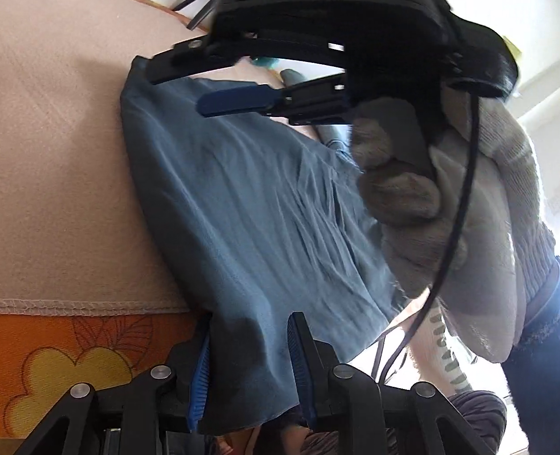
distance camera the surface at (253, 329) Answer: Close to 121 millimetres.
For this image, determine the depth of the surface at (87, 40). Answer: Looks like 172 millimetres.
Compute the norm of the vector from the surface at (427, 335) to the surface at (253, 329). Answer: I'd say 776 millimetres.
